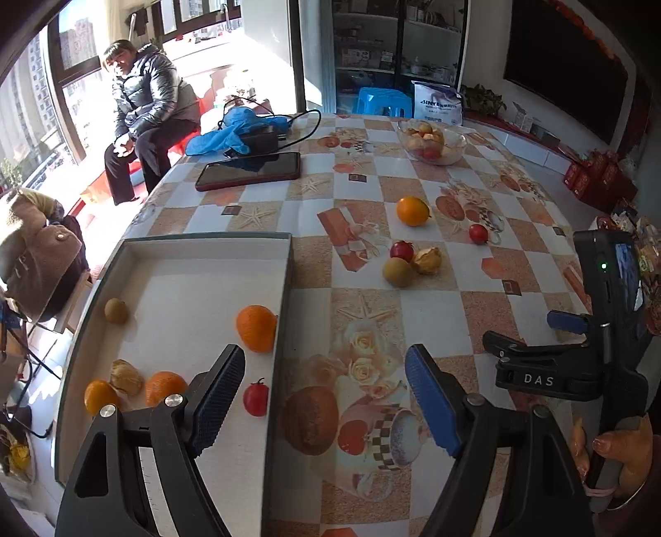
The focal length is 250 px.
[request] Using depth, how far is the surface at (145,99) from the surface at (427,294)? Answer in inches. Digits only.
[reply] 57.3
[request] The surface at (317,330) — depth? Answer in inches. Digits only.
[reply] 8.1
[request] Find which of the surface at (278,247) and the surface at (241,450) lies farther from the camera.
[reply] surface at (278,247)
